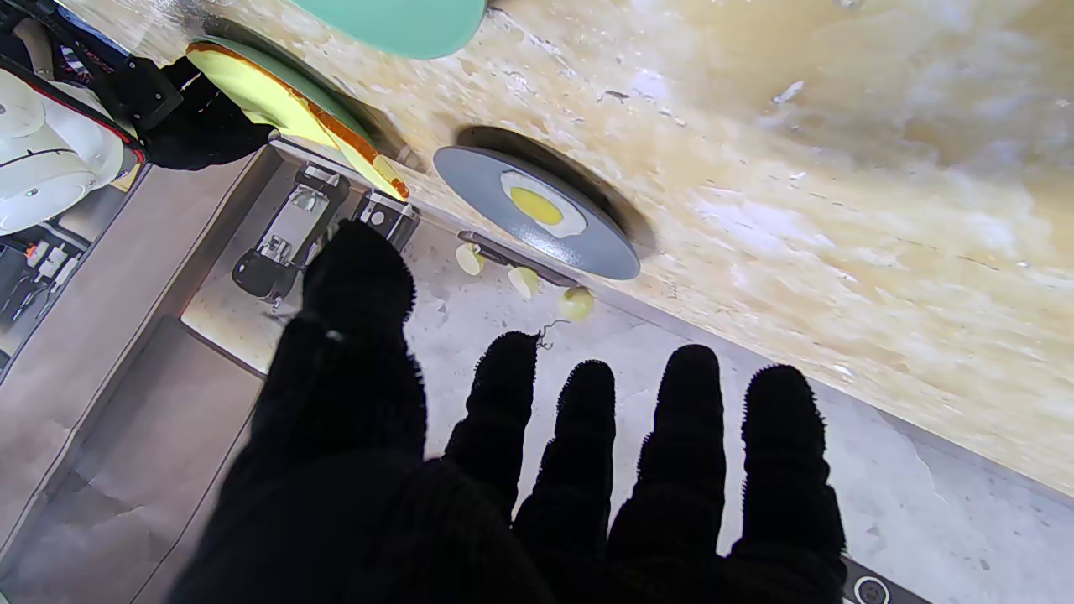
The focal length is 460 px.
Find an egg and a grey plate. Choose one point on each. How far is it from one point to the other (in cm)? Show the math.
Egg: at (565, 225), depth ≈ 37.1 cm
Grey plate: at (591, 258), depth ≈ 40.5 cm
Gap in the image plane ≈ 3.4 cm
Depth gap = 40.5 − 37.1 = 3.4 cm
Total distance = √(gap in the image plane² + depth gap²) = √(3.4² + 3.4²) = 4.8 cm
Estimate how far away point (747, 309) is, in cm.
36.9
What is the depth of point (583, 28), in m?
0.169
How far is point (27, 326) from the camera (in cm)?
72.6
